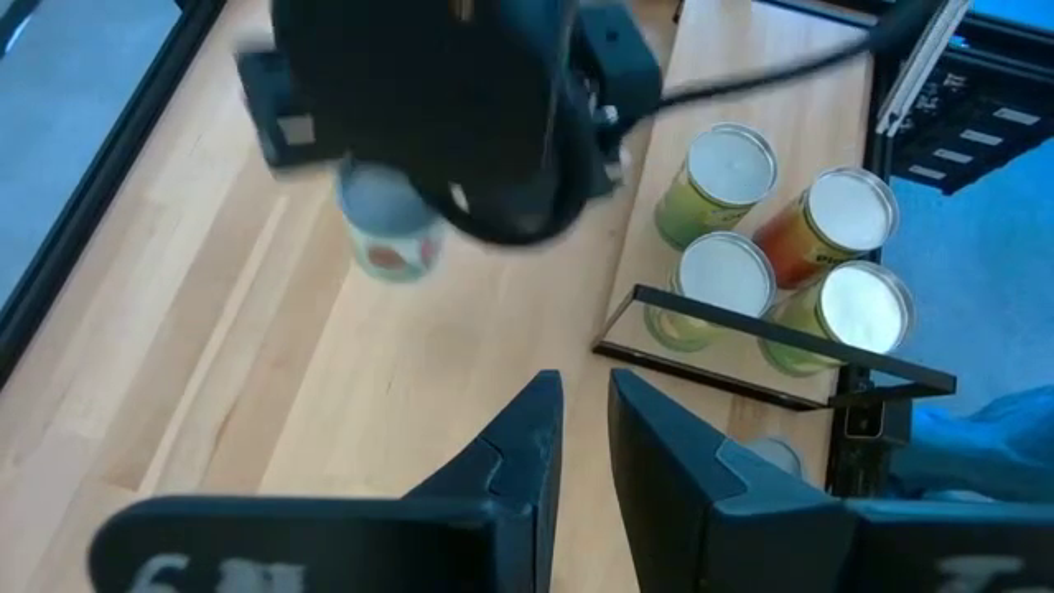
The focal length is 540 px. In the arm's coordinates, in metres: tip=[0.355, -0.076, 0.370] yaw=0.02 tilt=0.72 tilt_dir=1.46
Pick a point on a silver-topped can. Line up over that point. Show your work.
Silver-topped can: at (722, 274)
Where the gripper would land: (495, 480)
Offset right in the image ≈ 0.149 m
Offset up in the image ≈ 0.130 m
Image right, in the arm's axes = (cos(yaw), sin(yaw)) = (cos(0.02), sin(0.02)) = (1.000, 0.020)
Image up, in the arm's axes = (-sin(yaw), cos(yaw)) = (-0.020, 1.000)
Move = offset right · image right + offset up · image up = 0.149 · (1.000, 0.020) + 0.130 · (-0.020, 1.000) = (0.146, 0.133) m
New position = tip + move = (0.355, -0.076) + (0.146, 0.133) = (0.501, 0.057) m
Distance to move = √(0.146² + 0.133²) = 0.197 m
Lined up before the move (within 0.02 m)? 0.197 ≥ 0.02, so no
